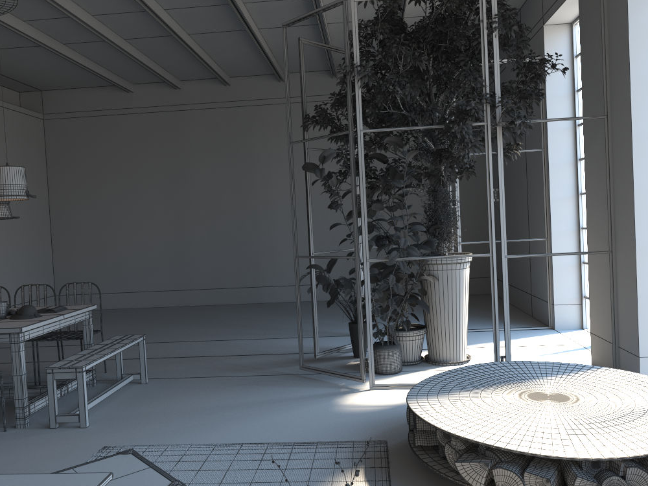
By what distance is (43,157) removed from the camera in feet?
36.6

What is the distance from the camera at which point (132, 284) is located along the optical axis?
441 inches

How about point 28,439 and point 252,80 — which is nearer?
point 28,439

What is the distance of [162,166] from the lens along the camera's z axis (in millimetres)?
11071

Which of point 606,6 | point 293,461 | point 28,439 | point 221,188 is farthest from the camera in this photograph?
point 221,188

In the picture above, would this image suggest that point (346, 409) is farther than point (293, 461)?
Yes

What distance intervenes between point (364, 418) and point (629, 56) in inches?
135

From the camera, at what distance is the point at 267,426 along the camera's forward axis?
4.25 meters

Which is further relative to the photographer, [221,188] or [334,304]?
[221,188]

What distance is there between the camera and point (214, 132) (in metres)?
11.0

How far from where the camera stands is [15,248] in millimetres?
10157

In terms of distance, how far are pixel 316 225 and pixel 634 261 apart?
6.91 meters

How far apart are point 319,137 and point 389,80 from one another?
2.64 ft

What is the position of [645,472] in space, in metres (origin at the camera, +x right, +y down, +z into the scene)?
(1.46, 1.04, 2.61)

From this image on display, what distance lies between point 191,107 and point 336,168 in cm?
301

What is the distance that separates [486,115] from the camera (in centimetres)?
487

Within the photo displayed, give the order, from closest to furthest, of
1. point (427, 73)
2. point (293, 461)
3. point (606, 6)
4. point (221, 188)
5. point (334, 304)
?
point (293, 461)
point (606, 6)
point (427, 73)
point (334, 304)
point (221, 188)

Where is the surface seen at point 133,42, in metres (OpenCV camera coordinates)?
(-2.86, -3.01, 8.61)

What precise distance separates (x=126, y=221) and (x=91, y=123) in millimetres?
2014

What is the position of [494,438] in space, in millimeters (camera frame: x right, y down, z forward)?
(851, 974, 2867)

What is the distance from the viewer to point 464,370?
4.13m

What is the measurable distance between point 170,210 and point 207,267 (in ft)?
4.31

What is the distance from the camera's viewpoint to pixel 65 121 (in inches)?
440
